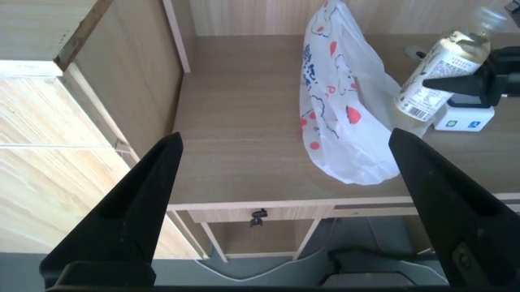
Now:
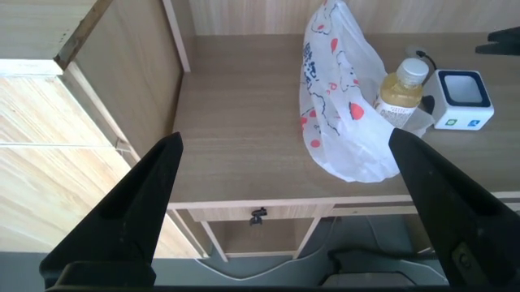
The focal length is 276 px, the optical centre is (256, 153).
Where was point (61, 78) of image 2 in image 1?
[61, 79]
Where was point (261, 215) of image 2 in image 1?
[261, 216]
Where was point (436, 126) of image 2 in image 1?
[437, 128]
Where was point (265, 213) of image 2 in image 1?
[265, 215]
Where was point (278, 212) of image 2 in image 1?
[278, 214]
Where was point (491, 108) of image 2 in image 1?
[491, 109]
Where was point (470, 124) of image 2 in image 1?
[470, 125]
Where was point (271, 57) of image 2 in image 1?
[271, 58]
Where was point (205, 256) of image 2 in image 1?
[205, 257]
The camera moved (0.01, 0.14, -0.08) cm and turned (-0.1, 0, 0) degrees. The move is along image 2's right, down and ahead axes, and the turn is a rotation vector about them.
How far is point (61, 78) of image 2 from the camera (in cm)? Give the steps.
Match in image 1: (61, 79)
Lens distortion: small
With the camera's turn undone = (61, 79) rotated by (0.1, 0, 0) degrees = (61, 78)
Disparity in x = 61 - 61 = 0 px, too small to triangulate
Depth by eye ≈ 28.6 cm
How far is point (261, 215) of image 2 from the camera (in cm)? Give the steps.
Match in image 1: (261, 216)
Lens distortion: small
With the camera's turn undone = (261, 216) rotated by (0.1, 0, 0) degrees = (261, 215)
Disparity in x = 261 - 261 = 0 px, too small to triangulate
Depth by eye ≈ 50.5 cm
